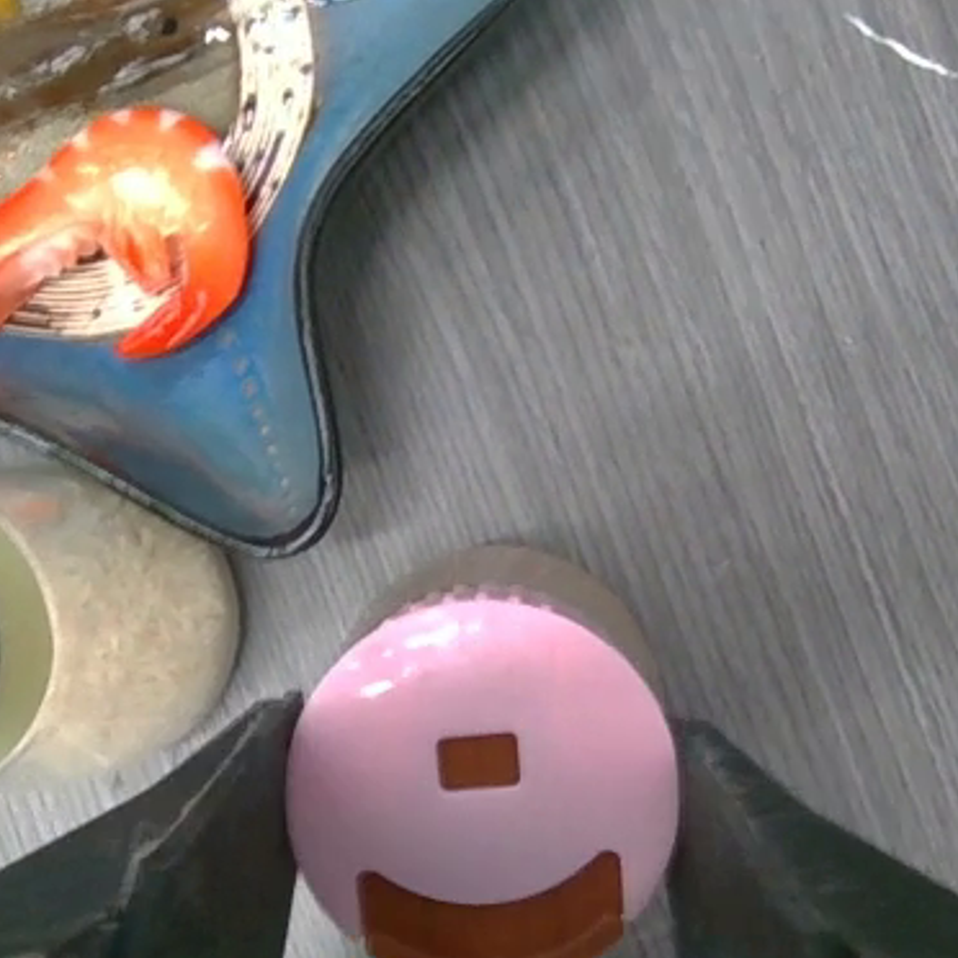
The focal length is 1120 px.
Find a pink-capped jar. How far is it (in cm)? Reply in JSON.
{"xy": [480, 760], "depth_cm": 13.0}
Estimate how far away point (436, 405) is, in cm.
23.6
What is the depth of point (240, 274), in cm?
22.0
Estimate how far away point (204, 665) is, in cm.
22.4
